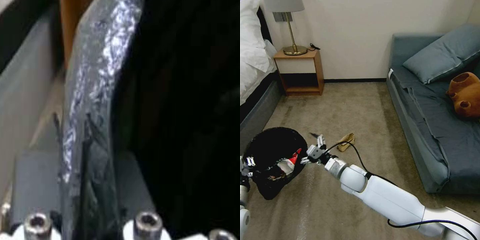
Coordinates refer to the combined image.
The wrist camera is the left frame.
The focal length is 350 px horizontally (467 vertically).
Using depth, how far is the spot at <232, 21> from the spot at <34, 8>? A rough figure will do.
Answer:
About 1075 millimetres.
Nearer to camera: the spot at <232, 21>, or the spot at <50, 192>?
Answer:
Closer: the spot at <50, 192>
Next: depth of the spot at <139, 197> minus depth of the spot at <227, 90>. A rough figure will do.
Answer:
Close to -93 millimetres.
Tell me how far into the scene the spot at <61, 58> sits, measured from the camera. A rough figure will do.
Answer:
The camera is 1399 millimetres from the spot at <61, 58>.
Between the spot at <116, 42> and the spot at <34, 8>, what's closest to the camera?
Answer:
The nearer one is the spot at <116, 42>.
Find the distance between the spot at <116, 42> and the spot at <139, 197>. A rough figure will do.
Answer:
The distance is about 37 millimetres.
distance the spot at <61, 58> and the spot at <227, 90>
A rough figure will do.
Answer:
About 1246 millimetres apart.
